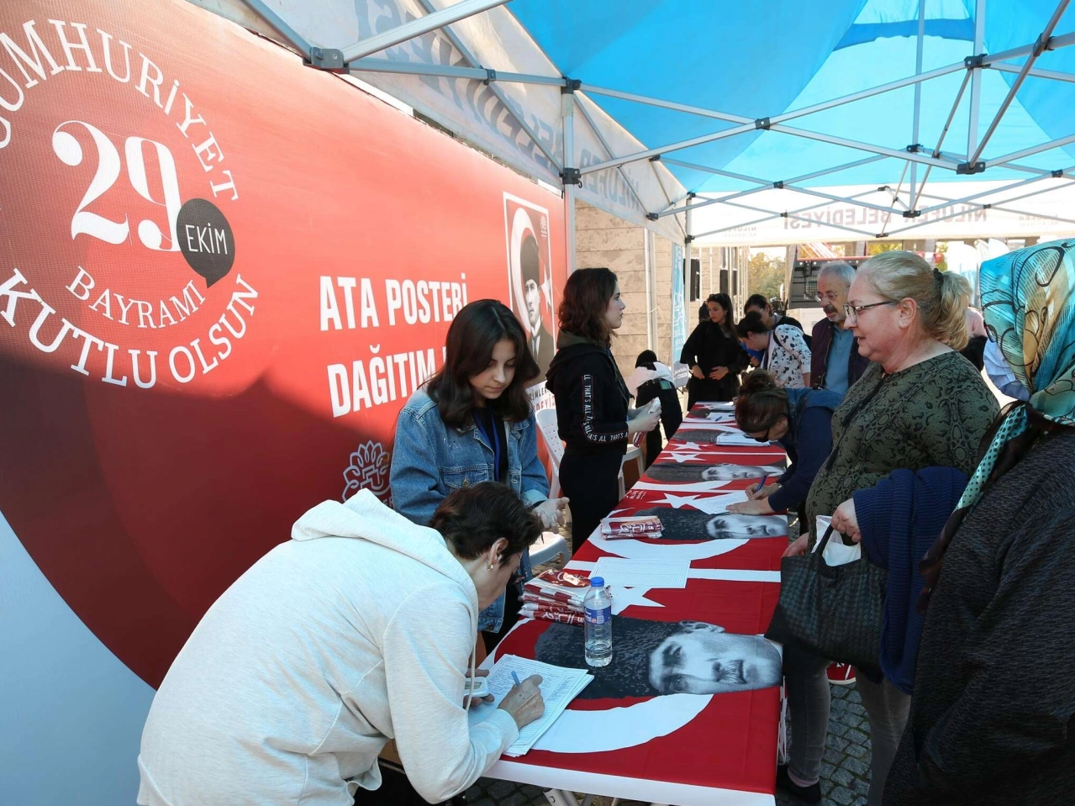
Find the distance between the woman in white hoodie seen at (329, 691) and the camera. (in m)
About 1.43m

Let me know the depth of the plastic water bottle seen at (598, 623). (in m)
About 1.91m

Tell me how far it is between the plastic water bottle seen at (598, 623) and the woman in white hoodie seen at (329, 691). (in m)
About 0.67m

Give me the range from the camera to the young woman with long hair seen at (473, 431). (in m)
About 2.42m

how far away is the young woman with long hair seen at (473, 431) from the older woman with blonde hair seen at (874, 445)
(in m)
About 1.10m

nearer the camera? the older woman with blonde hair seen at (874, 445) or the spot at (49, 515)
The spot at (49, 515)

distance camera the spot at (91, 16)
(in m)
About 1.77m

